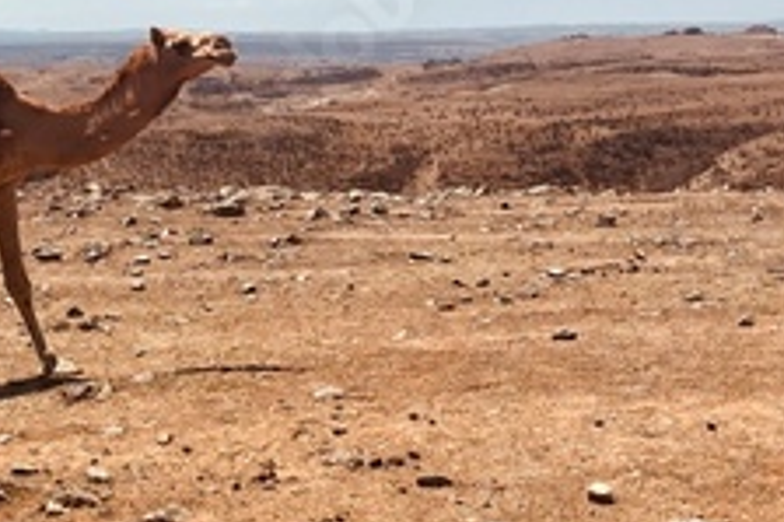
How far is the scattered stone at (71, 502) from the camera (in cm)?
856.2
